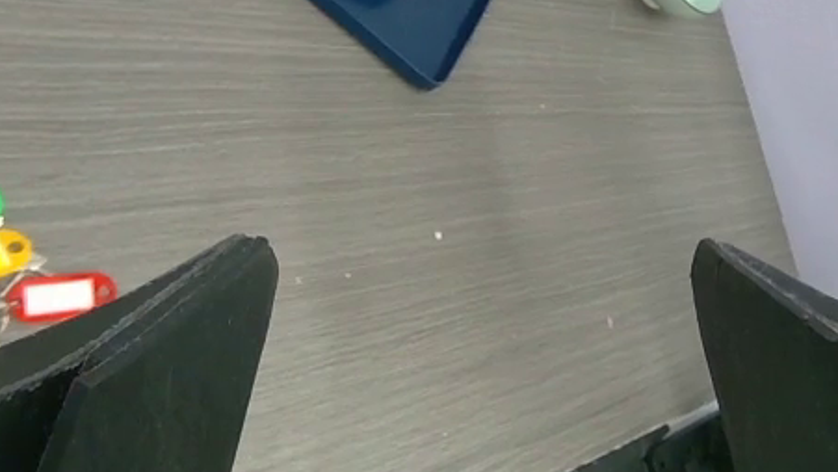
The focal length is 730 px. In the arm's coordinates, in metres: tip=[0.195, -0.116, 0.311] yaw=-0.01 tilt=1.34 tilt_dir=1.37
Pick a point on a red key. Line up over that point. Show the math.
Red key: pixel (39, 298)
Where the gripper would land: (104, 373)
Offset right in the image ≈ -0.035 m
Offset up in the image ≈ 0.032 m
Image right, in the arm's axes = (cos(yaw), sin(yaw)) = (cos(-0.01), sin(-0.01)) = (1.000, -0.010)
Image up, in the arm's axes = (-sin(yaw), cos(yaw)) = (0.010, 1.000)
Move = offset right × image right + offset up × image up = -0.035 × (1.000, -0.010) + 0.032 × (0.010, 1.000) = (-0.035, 0.032) m
Target = tip + move = (0.195, -0.116) + (-0.035, 0.032) = (0.160, -0.084) m
Distance to move = √((-0.035)² + 0.032²) = 0.047 m
Lined up before the move (within 0.02 m)? 0.047 ≥ 0.02, so no
